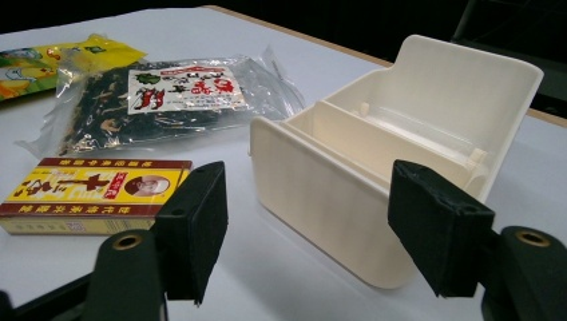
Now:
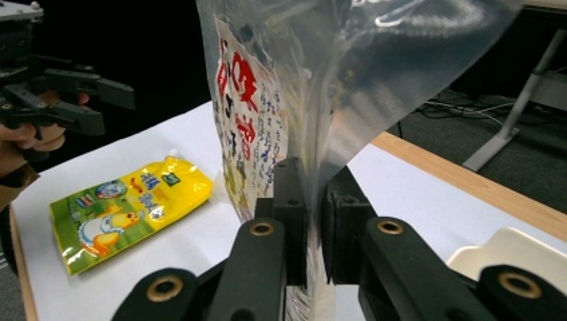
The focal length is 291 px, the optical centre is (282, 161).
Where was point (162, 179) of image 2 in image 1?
[84, 49]
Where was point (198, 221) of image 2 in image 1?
hidden
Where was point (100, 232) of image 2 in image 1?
[6, 78]
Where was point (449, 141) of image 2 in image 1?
hidden
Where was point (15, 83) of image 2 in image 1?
out of view
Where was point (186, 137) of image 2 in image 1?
[115, 30]
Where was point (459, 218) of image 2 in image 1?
hidden
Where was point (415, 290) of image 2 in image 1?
on the gripper
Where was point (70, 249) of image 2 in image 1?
out of view
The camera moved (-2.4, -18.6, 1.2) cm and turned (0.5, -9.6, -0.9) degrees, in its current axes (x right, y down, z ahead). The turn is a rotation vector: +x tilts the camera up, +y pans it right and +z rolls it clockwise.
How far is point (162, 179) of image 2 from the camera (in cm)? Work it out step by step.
In image 1: (84, 49)
Lens distortion: small
Corrected for the turn = (84, 49) rotated by (-0.5, 9.6, 0.9) degrees = (151, 59)
Parallax in y = 59 - 179 = -120 px
Pixels from centre = 59 - 161 = -102 px
Depth = (focal length · move down - pixels from centre · move ahead) / parallax = (291 · (-18.6) - (-102) · 1.2) / (-120) = (-5412.6 - (-122.4)) / (-120) = -5290.2 / (-120) = 44.1 cm
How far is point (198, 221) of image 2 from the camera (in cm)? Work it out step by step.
In image 1: hidden, so can't triangulate
Depth by eye ≈ 39.5 cm
